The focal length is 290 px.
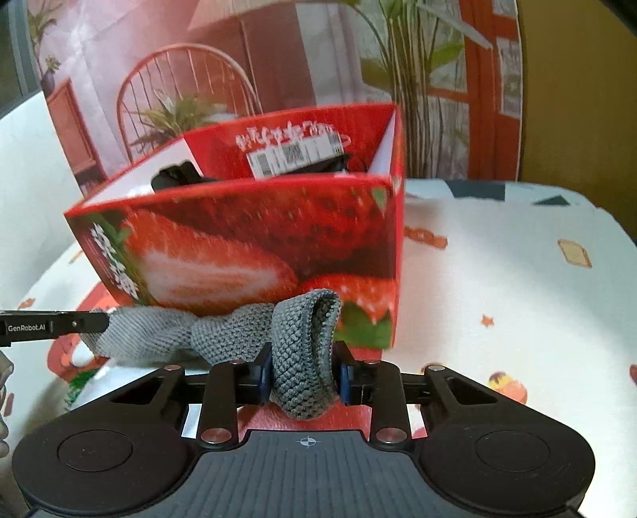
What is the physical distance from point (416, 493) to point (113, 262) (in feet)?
0.94

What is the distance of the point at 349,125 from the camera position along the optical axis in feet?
1.01

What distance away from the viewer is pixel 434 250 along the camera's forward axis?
27.6cm

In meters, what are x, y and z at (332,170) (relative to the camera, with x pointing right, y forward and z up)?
(0.023, 0.237, 0.090)

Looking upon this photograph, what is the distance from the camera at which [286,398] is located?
0.352 feet

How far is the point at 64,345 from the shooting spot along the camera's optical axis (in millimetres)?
268

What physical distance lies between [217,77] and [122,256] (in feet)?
1.51

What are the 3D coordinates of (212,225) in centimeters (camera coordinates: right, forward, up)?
(-5.5, 16.8, 3.1)

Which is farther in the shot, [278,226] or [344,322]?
[344,322]

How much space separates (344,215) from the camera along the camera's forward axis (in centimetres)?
13.8

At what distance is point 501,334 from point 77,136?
3.471 ft

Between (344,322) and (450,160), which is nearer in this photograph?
(344,322)

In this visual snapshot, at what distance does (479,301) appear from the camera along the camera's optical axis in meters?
0.22

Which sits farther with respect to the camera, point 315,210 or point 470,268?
point 470,268

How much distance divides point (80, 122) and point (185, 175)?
0.69 meters

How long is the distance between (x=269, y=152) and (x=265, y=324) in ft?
0.90

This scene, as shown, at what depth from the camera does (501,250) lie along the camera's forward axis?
0.837 ft

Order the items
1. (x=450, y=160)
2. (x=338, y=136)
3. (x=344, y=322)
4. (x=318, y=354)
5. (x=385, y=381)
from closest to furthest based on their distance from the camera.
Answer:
1. (x=385, y=381)
2. (x=318, y=354)
3. (x=344, y=322)
4. (x=338, y=136)
5. (x=450, y=160)

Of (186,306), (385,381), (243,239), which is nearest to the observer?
(385,381)

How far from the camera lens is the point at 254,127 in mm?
341

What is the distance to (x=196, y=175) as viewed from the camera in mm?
306

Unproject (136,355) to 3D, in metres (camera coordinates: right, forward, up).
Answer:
(-0.136, 0.206, -0.063)

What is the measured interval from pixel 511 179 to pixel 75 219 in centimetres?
67.2
